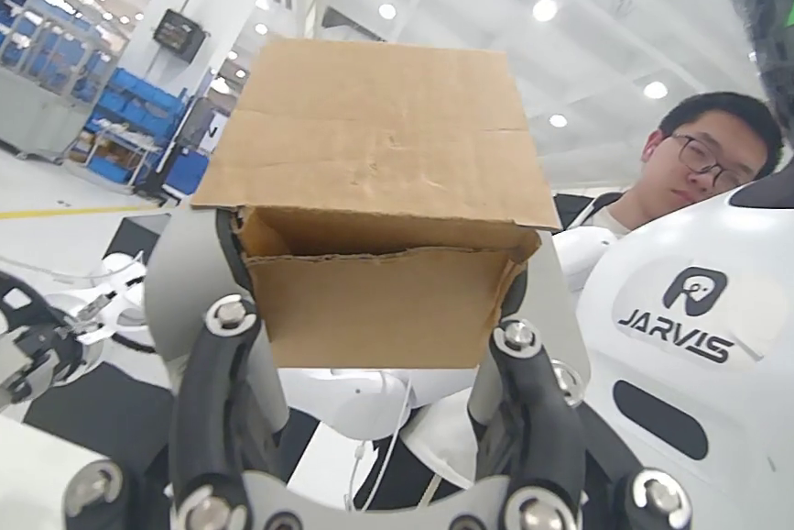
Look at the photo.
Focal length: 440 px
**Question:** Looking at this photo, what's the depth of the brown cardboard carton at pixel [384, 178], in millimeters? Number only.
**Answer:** 105

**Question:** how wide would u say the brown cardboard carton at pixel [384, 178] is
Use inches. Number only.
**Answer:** 3

